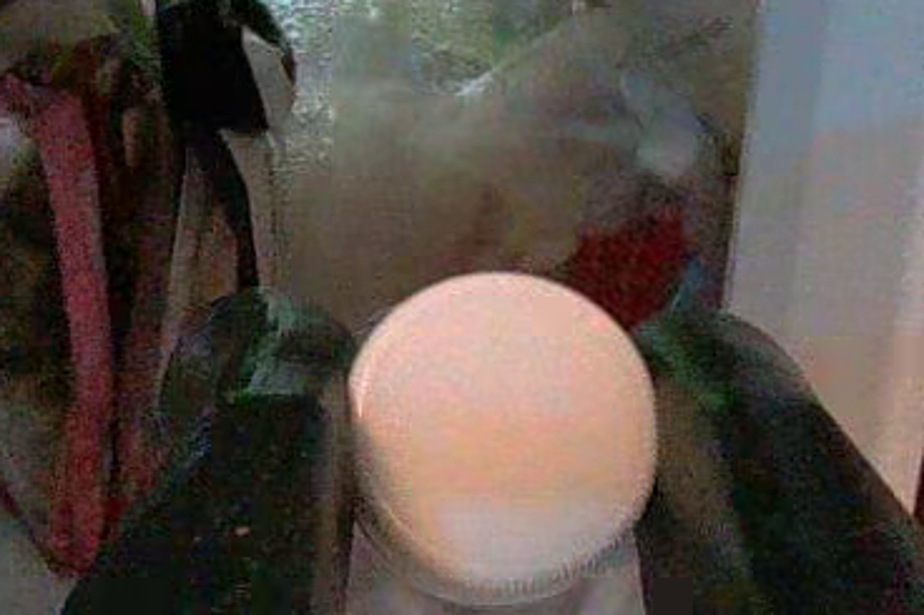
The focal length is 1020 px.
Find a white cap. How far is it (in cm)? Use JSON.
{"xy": [503, 407], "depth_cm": 8.9}
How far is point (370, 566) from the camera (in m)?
0.10
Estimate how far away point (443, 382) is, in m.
0.09
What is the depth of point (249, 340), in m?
0.09
